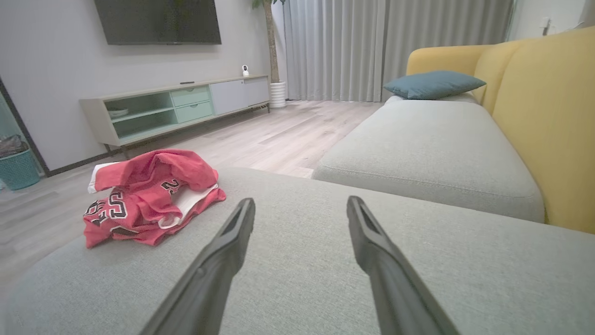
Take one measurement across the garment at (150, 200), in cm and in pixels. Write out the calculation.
Actual span ≈ 14.1 cm
Edge pixels: (139, 155), (161, 240)
Apparent span = √((161 - 139)² + (240 - 155)²) = 88 px
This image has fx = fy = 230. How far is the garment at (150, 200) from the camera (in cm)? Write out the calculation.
Depth = focal length × actual span / apparent span = 230 × 14.1 / 88 = 36.9 cm
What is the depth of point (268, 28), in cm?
317.5
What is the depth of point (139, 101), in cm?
199.8
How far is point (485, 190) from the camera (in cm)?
49.8
